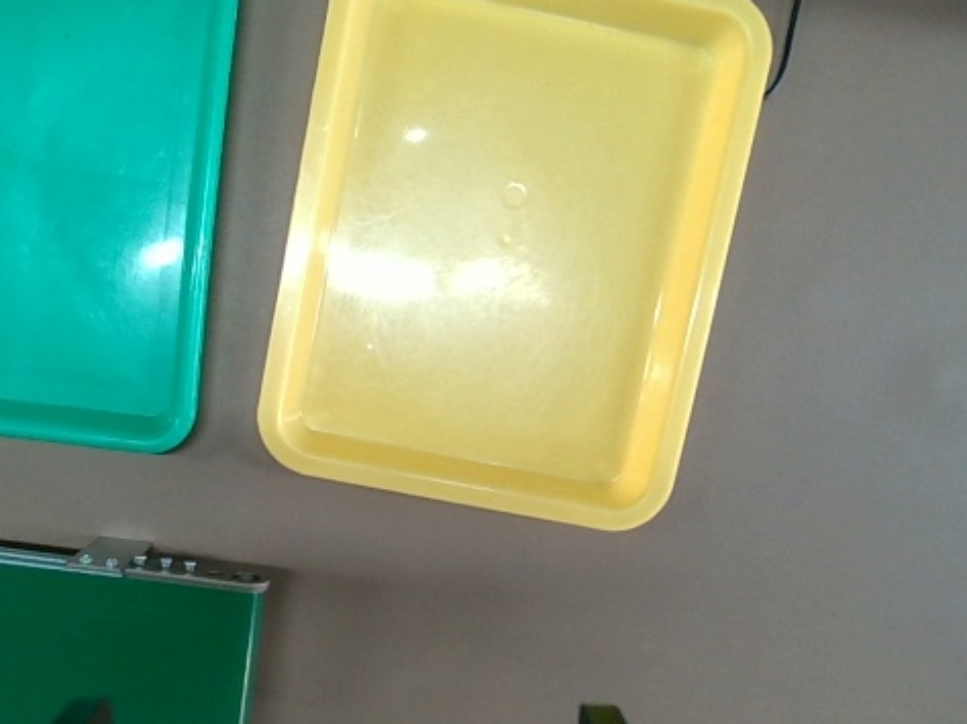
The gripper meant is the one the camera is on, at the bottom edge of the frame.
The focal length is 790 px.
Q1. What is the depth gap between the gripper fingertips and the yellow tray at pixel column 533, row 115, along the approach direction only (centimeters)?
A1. ~35.9cm

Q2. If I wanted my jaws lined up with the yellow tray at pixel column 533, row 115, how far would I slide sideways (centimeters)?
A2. right: 9.5cm

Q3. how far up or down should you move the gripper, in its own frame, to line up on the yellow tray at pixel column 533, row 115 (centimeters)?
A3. up: 22.0cm

